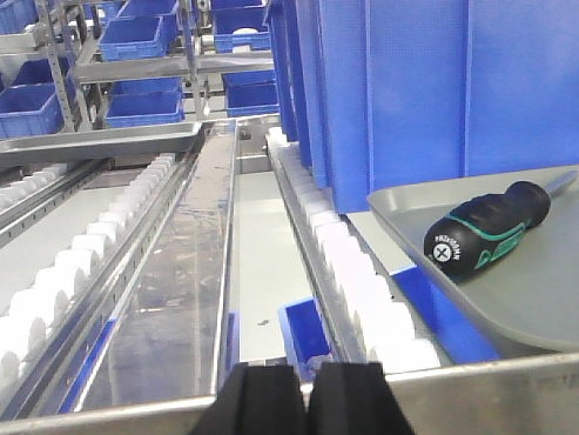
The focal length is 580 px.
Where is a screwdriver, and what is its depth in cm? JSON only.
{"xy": [487, 226], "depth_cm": 25.7}
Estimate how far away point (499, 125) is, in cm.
39.8
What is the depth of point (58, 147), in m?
0.814
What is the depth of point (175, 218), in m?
0.357
